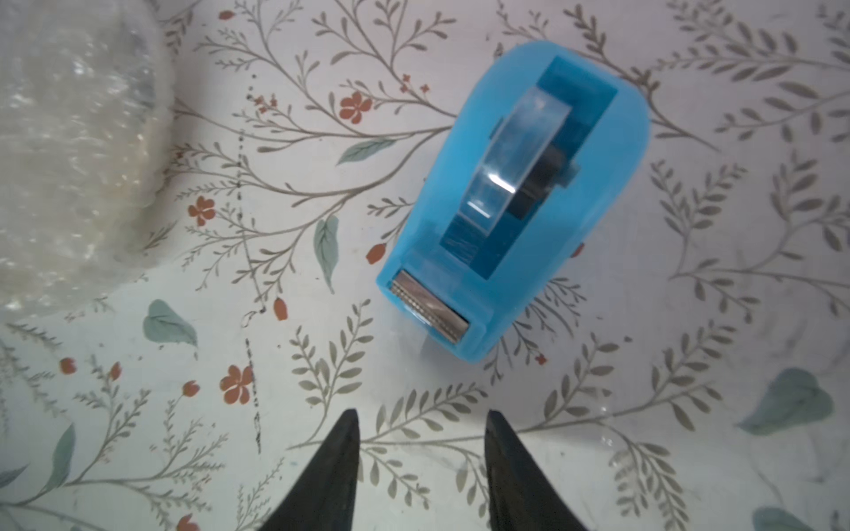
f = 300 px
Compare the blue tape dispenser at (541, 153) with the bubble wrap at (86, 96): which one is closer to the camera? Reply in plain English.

Between the blue tape dispenser at (541, 153) and the bubble wrap at (86, 96), the one more in the foreground is the blue tape dispenser.

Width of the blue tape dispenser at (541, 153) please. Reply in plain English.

A gripper closing on the blue tape dispenser at (541, 153) needs an opening of about 2 in.

